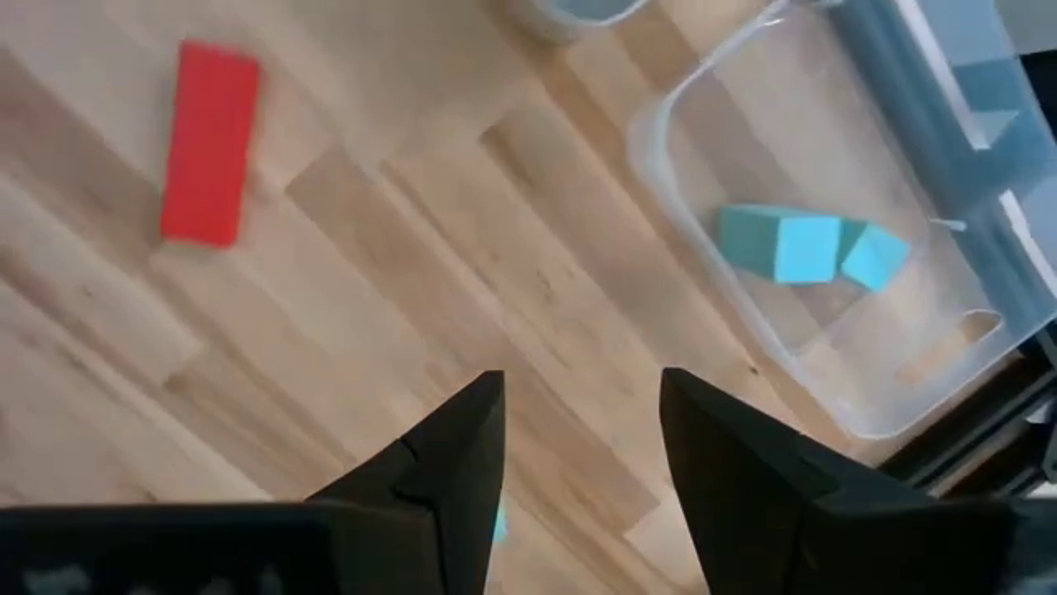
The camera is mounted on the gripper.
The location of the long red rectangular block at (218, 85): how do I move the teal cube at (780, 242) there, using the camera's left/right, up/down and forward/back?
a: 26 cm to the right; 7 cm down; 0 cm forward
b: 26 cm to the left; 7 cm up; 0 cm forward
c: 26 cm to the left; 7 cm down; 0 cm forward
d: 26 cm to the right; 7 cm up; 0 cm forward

b

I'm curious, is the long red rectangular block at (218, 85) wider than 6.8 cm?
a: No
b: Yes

a

